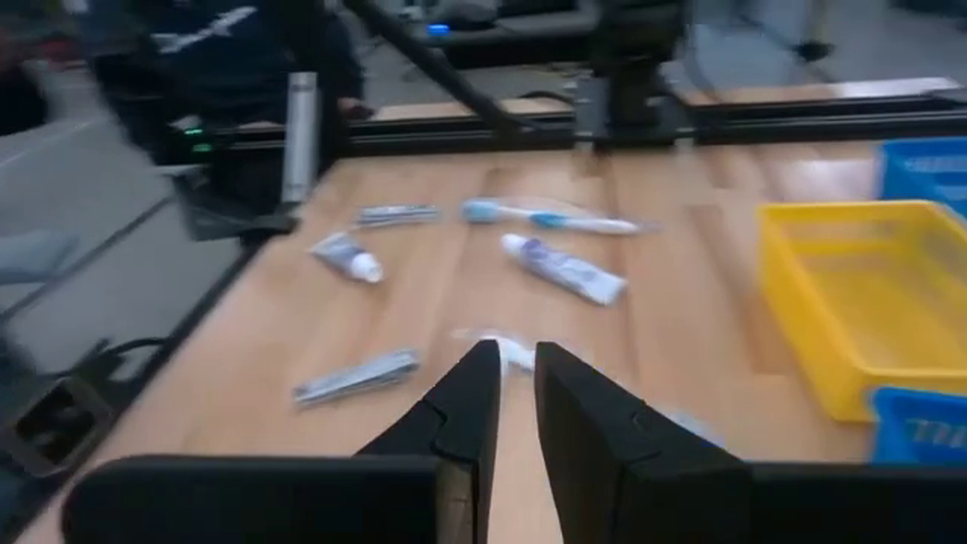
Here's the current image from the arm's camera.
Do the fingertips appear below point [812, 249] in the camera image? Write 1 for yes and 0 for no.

1

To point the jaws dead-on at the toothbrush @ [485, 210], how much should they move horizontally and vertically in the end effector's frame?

0.5 cm to the left; 5.0 cm down

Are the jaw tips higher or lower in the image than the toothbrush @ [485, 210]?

Lower

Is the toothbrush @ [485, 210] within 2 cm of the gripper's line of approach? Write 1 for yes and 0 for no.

0

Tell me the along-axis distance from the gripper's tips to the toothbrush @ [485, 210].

About 35.9 cm

